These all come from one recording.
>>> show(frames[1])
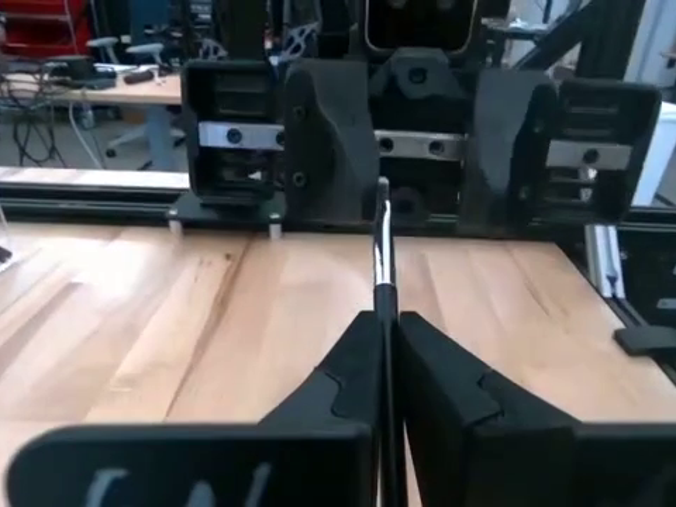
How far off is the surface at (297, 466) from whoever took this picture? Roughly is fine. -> Roughly 35 millimetres.
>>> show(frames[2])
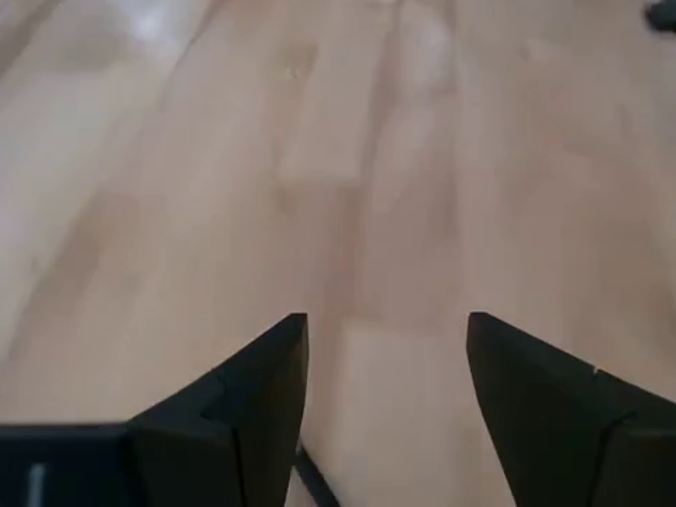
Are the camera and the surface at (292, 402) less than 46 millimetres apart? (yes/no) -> no
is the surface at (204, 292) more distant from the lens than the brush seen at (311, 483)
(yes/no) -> yes
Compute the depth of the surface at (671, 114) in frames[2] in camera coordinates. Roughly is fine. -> Its depth is about 257 millimetres.
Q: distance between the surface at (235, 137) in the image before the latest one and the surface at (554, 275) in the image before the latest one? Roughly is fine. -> ~355 millimetres
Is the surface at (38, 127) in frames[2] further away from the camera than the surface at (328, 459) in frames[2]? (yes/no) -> yes
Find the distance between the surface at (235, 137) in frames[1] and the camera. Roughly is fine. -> 195 millimetres.
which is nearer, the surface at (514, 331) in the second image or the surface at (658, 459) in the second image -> Should be the surface at (658, 459) in the second image.
